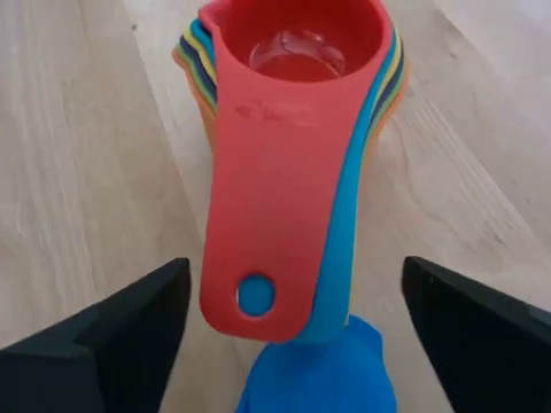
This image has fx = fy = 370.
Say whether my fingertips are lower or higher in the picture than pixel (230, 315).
higher

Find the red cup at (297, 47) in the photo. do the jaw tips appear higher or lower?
lower

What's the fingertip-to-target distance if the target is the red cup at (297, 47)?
approximately 9.1 cm

